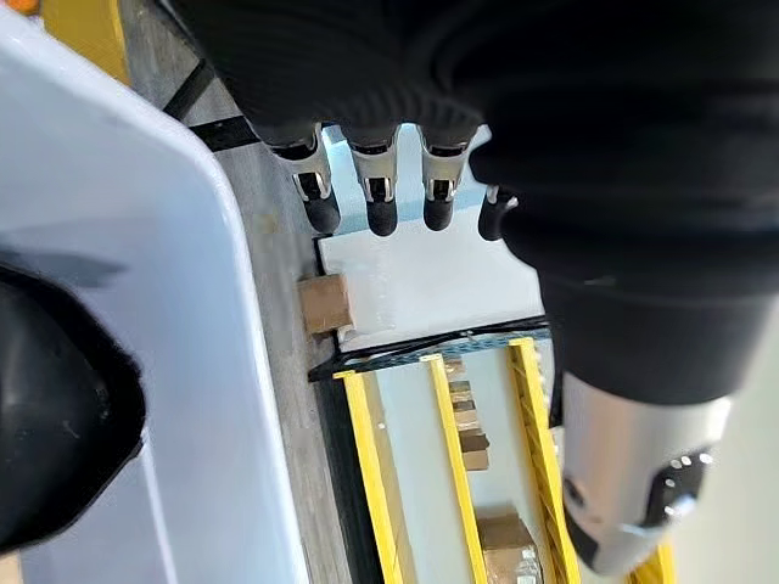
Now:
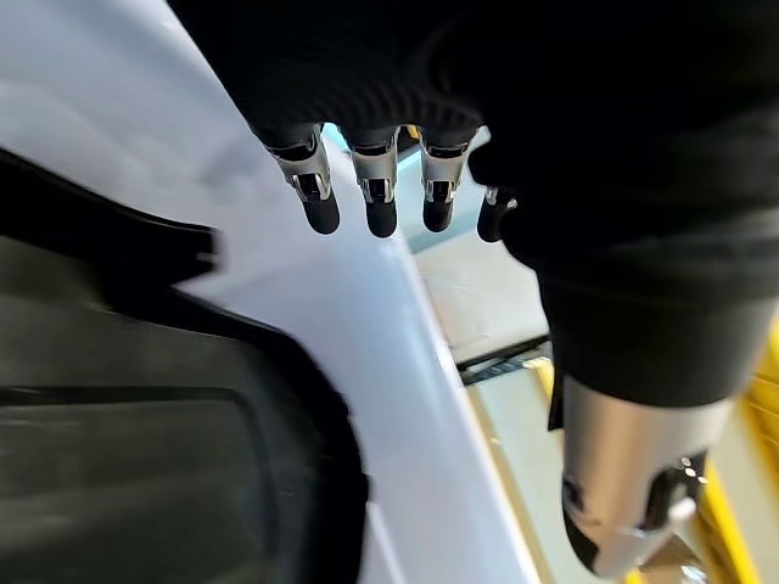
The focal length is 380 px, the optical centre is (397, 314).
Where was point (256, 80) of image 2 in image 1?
on the gripper
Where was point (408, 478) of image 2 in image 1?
[184, 443]
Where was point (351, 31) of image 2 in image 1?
on the gripper
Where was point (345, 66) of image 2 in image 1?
on the gripper
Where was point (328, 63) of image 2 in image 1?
on the gripper
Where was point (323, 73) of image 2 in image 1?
on the gripper
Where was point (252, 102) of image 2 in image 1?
on the gripper
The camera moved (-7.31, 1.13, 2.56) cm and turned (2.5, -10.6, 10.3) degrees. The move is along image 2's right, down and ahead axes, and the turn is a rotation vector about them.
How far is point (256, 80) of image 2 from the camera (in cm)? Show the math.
Same point in image 1: it moves with the camera, so can't triangulate
Depth ≈ 8.6 cm
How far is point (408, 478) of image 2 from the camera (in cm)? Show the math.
Same point in image 1: (184, 443)
Lens distortion: small
Without the rotation = (184, 443) rotated by (-2.5, 10.6, -10.3) degrees = (291, 479)
Disparity in x = 291 - 408 = -117 px
Pixels from centre = 291 - 397 = -106 px
Depth = (focal length * move right - pixels from centre * move ahead) / disparity = (380 * (-7.31) - (-106) * 2.56) / (-117) = (-2777.8 - (-271.36)) / (-117) = -2506.44 / (-117) = 21.4 cm
